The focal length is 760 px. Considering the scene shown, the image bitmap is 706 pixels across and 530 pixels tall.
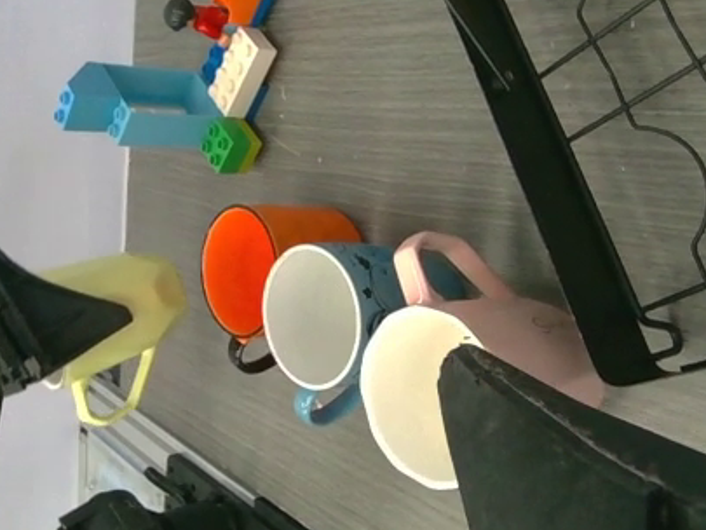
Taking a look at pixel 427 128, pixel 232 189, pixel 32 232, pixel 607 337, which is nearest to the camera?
pixel 607 337

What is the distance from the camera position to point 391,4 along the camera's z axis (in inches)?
19.82

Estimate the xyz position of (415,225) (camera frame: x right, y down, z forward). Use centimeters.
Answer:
(3.8, -2.6, 50.1)

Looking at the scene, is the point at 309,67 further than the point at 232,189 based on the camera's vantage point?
No

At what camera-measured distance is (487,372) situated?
0.128 meters

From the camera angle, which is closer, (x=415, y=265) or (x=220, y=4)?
(x=415, y=265)

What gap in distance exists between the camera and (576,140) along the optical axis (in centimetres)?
41.7

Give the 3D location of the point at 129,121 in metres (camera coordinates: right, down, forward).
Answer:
(-0.164, -0.106, 0.537)

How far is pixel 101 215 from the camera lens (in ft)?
2.773

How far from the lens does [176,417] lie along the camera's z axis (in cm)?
73.0

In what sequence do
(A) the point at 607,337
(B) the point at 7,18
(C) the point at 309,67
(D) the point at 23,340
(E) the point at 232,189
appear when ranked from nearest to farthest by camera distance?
1. (A) the point at 607,337
2. (D) the point at 23,340
3. (C) the point at 309,67
4. (E) the point at 232,189
5. (B) the point at 7,18

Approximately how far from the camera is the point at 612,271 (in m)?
0.374

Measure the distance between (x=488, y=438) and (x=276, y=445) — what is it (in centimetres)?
51.5

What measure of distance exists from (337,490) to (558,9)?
361mm

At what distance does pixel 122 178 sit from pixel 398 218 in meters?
0.459

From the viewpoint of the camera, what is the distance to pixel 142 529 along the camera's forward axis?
0.571m

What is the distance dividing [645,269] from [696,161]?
0.056 meters

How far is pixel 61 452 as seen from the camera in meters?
0.874

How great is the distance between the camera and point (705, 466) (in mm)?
91

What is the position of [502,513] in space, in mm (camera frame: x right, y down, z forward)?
(22, 38, 120)

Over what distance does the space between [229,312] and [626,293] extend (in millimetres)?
263

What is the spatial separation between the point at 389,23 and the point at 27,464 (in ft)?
2.173

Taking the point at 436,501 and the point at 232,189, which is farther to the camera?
the point at 232,189
